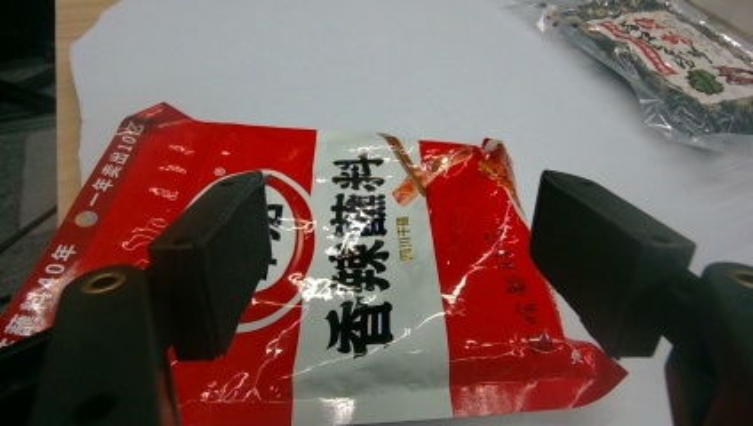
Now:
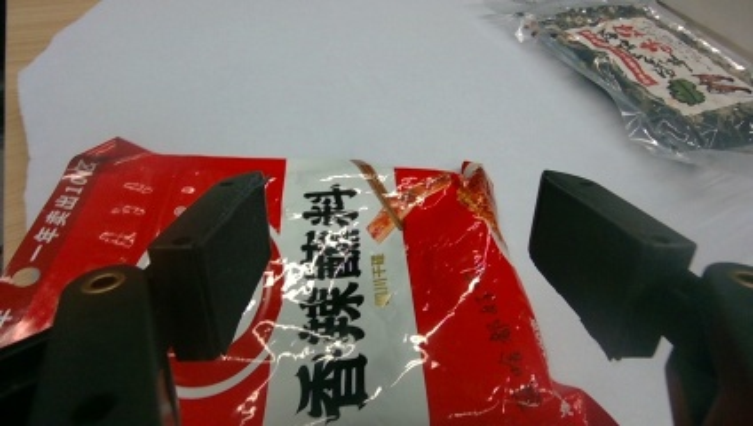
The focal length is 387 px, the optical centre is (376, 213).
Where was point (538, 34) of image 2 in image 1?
[560, 25]
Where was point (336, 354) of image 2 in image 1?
[363, 301]
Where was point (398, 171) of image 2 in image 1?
[423, 143]
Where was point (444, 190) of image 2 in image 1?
[466, 162]
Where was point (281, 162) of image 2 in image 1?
[312, 132]
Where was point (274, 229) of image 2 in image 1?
[305, 192]
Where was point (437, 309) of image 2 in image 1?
[458, 264]
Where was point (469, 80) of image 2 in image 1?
[491, 66]
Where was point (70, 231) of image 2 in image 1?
[122, 183]
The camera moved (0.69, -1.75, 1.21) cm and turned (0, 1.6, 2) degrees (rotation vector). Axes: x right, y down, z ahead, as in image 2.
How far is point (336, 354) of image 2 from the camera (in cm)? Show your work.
Match in image 1: (363, 301)
Lens distortion: small
With the camera's turn undone = (363, 301) rotated by (0, -1.6, -2) degrees = (355, 302)
Disparity in y = 302 − 354 = -52 px
Pixels from centre = 302 − 213 = 89 px
Depth = (focal length × move down − pixels from centre × move ahead) / disparity = (387 × (-1.75) − 89 × 1.21) / (-52) = (-677.25 − 107.69) / (-52) = -784.94 / (-52) = 15.1 cm
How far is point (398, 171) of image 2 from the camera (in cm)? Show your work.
Match in image 1: (423, 143)
Lens distortion: small
With the camera's turn undone = (423, 143) rotated by (0, -1.6, -2) degrees = (410, 142)
Disparity in y = 142 − 171 = -29 px
Pixels from centre = 142 − 213 = -71 px
Depth = (focal length × move down − pixels from centre × move ahead) / disparity = (387 × (-1.75) − (-71) × 1.21) / (-29) = (-677.25 − (-85.91)) / (-29) = -591.34 / (-29) = 20.4 cm
